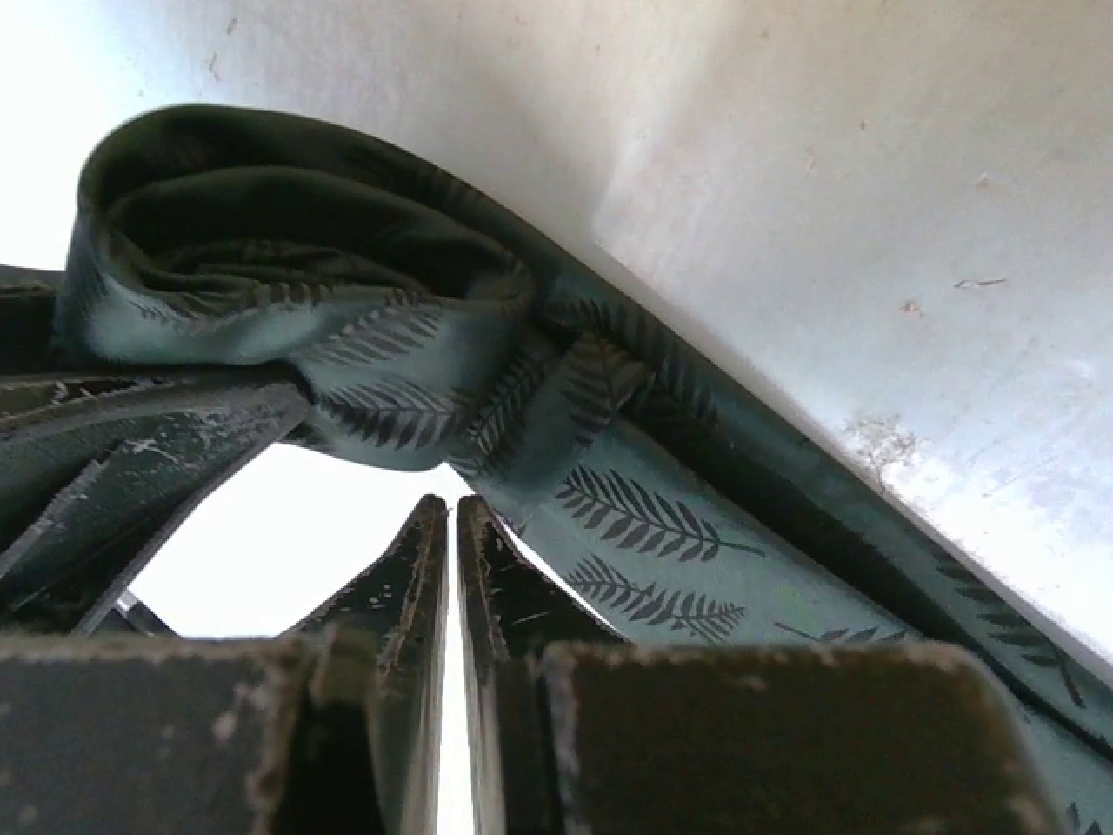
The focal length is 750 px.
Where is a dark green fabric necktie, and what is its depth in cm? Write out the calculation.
Position in the image: (280, 244)
Opposite edges: (83, 177), (1110, 689)
Apparent span = √((1110 - 83)² + (689 - 177)²) = 1148 px
True span ≈ 17.8 cm
Distance = focal length × true span / apparent span = 750 × 17.8 / 1148 = 11.6 cm
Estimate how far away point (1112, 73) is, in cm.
8.7
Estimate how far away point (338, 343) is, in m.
0.129
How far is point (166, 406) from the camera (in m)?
0.125
